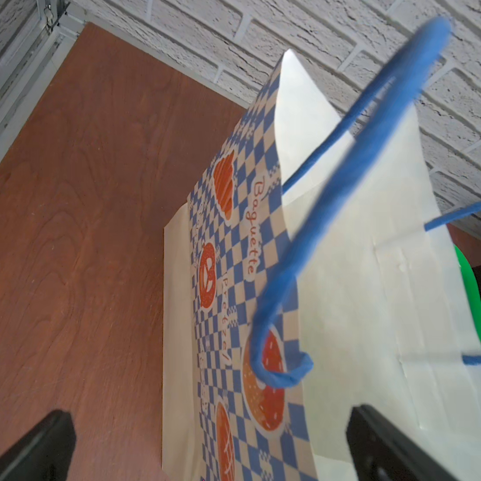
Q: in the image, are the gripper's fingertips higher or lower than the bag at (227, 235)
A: lower
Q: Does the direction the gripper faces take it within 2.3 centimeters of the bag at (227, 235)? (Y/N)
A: Y
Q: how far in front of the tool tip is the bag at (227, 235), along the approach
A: 12.1 centimeters
